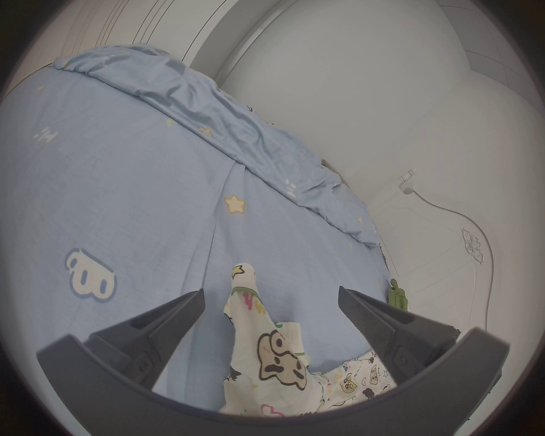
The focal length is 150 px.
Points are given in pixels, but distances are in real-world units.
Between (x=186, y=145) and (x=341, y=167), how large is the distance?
155.7 centimetres

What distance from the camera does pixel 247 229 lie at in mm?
207

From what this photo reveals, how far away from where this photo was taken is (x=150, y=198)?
0.132m

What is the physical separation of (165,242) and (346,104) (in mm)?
1494

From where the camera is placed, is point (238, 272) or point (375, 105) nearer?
point (238, 272)

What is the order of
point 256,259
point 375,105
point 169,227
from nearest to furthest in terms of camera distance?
1. point 169,227
2. point 256,259
3. point 375,105

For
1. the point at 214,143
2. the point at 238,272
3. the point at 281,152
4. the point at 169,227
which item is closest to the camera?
the point at 238,272

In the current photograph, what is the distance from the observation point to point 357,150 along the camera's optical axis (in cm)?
128.2

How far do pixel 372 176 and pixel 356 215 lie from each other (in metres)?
0.997

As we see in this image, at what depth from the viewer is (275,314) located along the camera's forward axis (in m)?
0.156

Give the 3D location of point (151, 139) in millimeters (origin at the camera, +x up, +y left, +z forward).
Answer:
(121, 185, 170)

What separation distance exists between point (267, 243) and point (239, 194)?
91 mm

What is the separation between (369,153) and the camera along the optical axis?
4.232 feet

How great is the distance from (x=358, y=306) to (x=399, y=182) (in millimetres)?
1340

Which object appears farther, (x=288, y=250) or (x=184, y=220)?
(x=288, y=250)

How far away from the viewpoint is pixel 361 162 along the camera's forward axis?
1.370m

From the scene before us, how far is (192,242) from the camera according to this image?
14.2 cm

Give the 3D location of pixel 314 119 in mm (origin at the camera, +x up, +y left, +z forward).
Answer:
(844, -371, 1096)

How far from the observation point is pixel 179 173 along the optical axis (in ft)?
0.579

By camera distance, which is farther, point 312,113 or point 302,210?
point 312,113

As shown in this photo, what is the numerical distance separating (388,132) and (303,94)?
93.4cm

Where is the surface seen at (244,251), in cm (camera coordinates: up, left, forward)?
(-4.3, 3.4, 18.1)

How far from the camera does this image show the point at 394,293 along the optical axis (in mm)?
437
